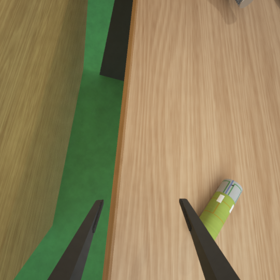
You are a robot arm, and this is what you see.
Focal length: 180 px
Question: What is the Euclidean distance between point (53, 27) and the battery at (220, 206) in centimeters? A rough figure will do.
Answer: 38 cm.

Question: farther from camera: the battery at (220, 206) or point (264, 27)?
Answer: Point (264, 27).

Question: Is point (104, 155) less than 200 cm away from where the picture was taken? True or false?
Answer: True.

Question: Estimate the camera's range to point (111, 51). Report lengths in centimeters. A rough figure will do.
Answer: 105 cm.

Question: At what distance from the camera does point (53, 27) appear in centimeters? A rough figure will do.
Answer: 32 cm.

Question: Point (41, 219) to point (104, 155), how far in centimeters? A rough figure will do.
Answer: 60 cm.

Question: How far is point (41, 219) from where the picture was taken in centimeters? A rough figure will do.
Answer: 55 cm.

